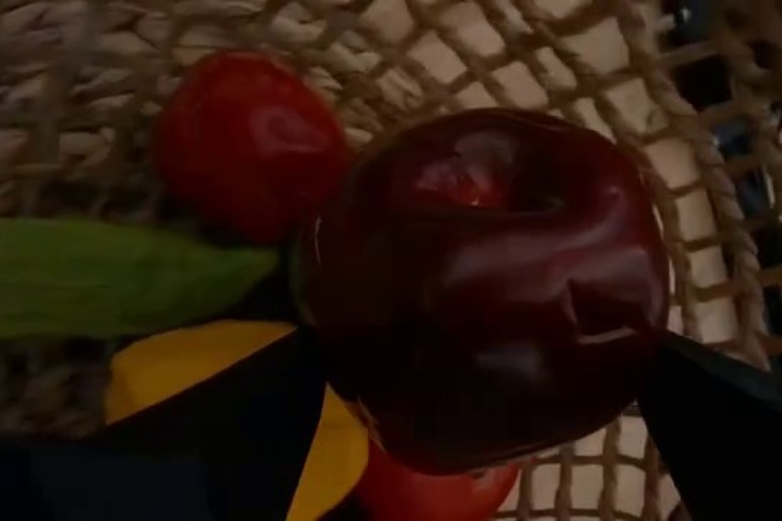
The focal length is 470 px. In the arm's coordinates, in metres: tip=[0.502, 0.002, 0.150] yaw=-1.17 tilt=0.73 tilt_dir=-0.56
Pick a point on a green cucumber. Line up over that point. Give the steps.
Green cucumber: at (99, 275)
Spot straight below the gripper: (484, 346)
Error right in the image ≈ -0.074 m
Error up in the image ≈ 0.017 m
Image right, in the arm's axes = (cos(yaw), sin(yaw)) = (cos(-1.17), sin(-1.17)) = (0.390, -0.921)
Image up, in the arm's axes = (-sin(yaw), cos(yaw)) = (0.921, 0.390)
Move = error right × image right + error up × image up = -0.074 × (0.390, -0.921) + 0.017 × (0.921, 0.390) = (-0.013, 0.075) m
New position = tip + move = (0.502, 0.002) + (-0.013, 0.075) = (0.489, 0.077) m
Distance to move = √((-0.013)² + 0.075²) = 0.076 m
Lined up to begin with (within 0.02 m)? 0.076 ≥ 0.02, so no
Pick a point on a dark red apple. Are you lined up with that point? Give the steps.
Dark red apple: at (480, 282)
Spot straight below the gripper: (484, 346)
Error right in the image ≈ -0.023 m
Error up in the image ≈ 0.014 m
Image right, in the arm's axes = (cos(yaw), sin(yaw)) = (cos(-1.17), sin(-1.17)) = (0.390, -0.921)
Image up, in the arm's axes = (-sin(yaw), cos(yaw)) = (0.921, 0.390)
Move = error right × image right + error up × image up = -0.023 × (0.390, -0.921) + 0.014 × (0.921, 0.390) = (0.004, 0.027) m
New position = tip + move = (0.502, 0.002) + (0.004, 0.027) = (0.506, 0.029) m
Distance to move = √(0.004² + 0.027²) = 0.027 m
Lined up (within 0.02 m)? 0.027 ≥ 0.02, so no
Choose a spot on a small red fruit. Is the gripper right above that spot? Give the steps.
Small red fruit: at (248, 138)
Spot straight below the gripper: (484, 346)
Error right in the image ≈ -0.036 m
Error up in the image ≈ 0.061 m
Image right, in the arm's axes = (cos(yaw), sin(yaw)) = (cos(-1.17), sin(-1.17)) = (0.390, -0.921)
Image up, in the arm's axes = (-sin(yaw), cos(yaw)) = (0.921, 0.390)
Move = error right × image right + error up × image up = -0.036 × (0.390, -0.921) + 0.061 × (0.921, 0.390) = (0.042, 0.057) m
New position = tip + move = (0.502, 0.002) + (0.042, 0.057) = (0.544, 0.059) m
Distance to move = √(0.042² + 0.057²) = 0.071 m
Lined up (within 0.02 m)? 0.071 ≥ 0.02, so no
